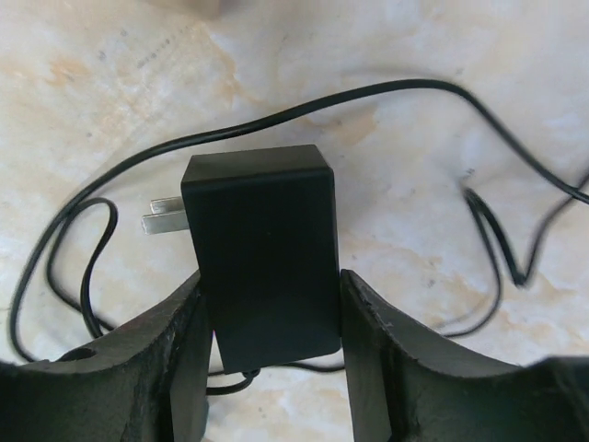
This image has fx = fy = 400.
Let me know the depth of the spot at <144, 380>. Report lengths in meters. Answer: approx. 0.077 meters
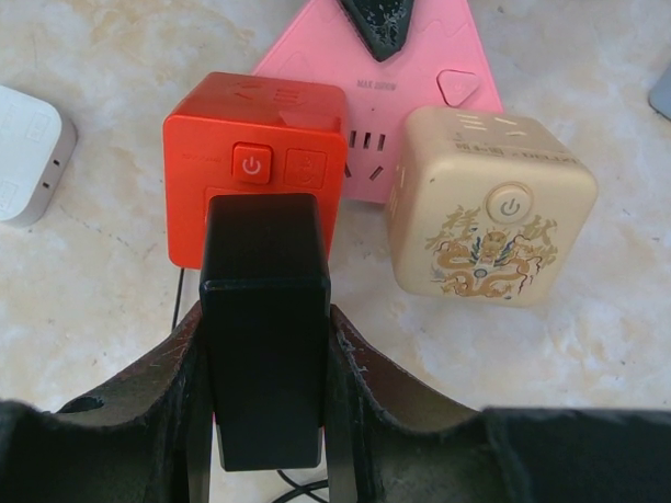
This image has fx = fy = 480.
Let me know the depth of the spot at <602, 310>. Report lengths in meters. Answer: approx. 0.252 meters
